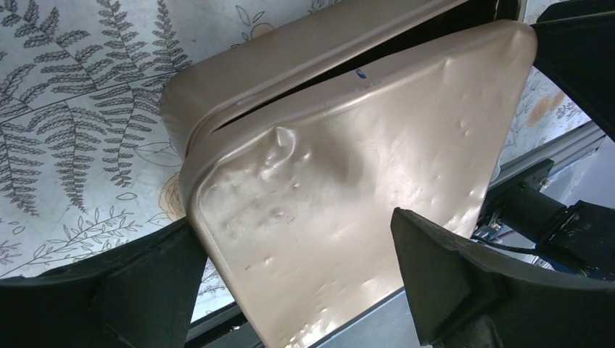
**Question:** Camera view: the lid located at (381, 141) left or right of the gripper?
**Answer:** right

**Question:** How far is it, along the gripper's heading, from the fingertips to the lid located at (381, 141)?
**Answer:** 0.016 m

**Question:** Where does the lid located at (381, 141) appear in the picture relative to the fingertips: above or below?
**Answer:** above

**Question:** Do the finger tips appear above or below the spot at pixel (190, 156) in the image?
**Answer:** below

